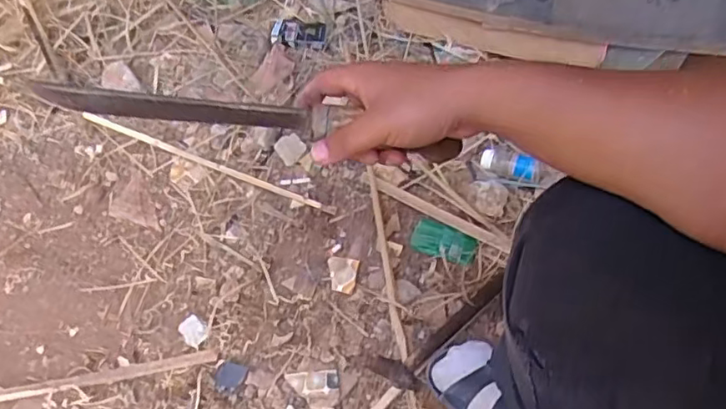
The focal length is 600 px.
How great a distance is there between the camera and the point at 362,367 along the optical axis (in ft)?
2.692

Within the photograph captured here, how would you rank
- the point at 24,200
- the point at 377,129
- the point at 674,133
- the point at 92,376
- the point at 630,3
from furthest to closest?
the point at 24,200
the point at 630,3
the point at 92,376
the point at 377,129
the point at 674,133

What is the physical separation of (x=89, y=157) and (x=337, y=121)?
2.663 ft

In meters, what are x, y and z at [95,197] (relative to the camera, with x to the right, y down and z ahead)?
(-0.473, -0.013, 1.054)

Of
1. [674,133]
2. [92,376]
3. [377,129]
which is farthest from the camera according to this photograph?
[92,376]

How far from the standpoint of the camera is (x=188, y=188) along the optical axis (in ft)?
3.395

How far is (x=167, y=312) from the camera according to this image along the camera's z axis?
0.906 metres

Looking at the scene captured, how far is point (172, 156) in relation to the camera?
3.502 feet

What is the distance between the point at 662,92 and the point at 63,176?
1.027m

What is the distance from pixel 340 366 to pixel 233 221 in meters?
0.315

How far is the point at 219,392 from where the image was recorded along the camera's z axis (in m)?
0.826

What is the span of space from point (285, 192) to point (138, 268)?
266 mm

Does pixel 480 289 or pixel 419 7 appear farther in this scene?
pixel 419 7

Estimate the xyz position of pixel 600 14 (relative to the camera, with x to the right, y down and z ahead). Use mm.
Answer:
(380, -304, 953)

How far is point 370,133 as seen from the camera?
0.438m

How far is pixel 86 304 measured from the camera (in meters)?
0.933

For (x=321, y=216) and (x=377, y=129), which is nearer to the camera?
(x=377, y=129)

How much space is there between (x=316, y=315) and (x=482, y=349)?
242 millimetres

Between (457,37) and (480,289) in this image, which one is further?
(457,37)

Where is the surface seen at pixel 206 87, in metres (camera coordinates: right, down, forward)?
(-0.300, -0.224, 1.140)

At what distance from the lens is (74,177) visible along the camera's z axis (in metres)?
1.083

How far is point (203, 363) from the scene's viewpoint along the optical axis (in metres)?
0.851

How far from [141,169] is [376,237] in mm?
453
